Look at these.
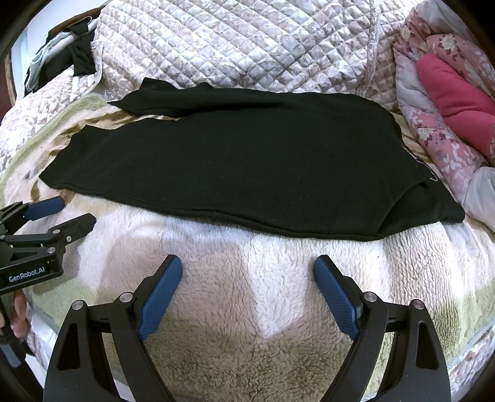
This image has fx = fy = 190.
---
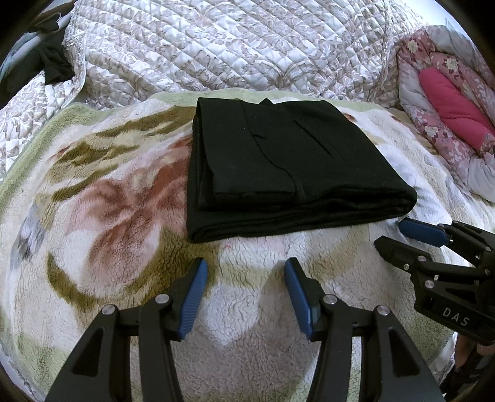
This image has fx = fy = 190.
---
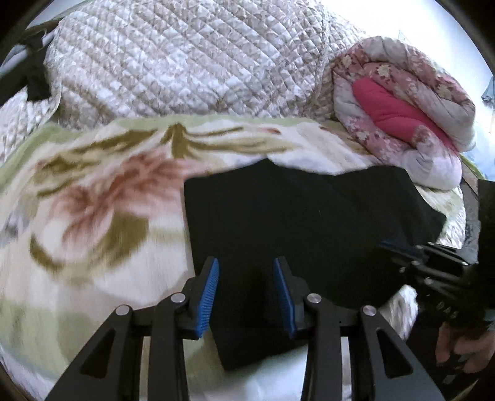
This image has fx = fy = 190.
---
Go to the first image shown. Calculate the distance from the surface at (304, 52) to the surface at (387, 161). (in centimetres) 32.9
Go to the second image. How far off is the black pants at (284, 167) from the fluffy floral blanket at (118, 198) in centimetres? 16.7
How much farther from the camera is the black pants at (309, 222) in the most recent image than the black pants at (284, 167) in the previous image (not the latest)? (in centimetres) 5.1
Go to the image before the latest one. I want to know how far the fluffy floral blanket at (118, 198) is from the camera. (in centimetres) 16.8
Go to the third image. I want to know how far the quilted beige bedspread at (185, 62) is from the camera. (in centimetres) 35.0
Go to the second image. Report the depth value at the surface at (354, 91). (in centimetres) 35.7
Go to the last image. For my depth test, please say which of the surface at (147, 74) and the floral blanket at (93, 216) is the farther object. surface at (147, 74)
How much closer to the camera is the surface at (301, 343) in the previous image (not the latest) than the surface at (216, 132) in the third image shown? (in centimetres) 25.6
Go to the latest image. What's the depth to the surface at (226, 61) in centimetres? 37.0
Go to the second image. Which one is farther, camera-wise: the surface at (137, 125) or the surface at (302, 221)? surface at (137, 125)
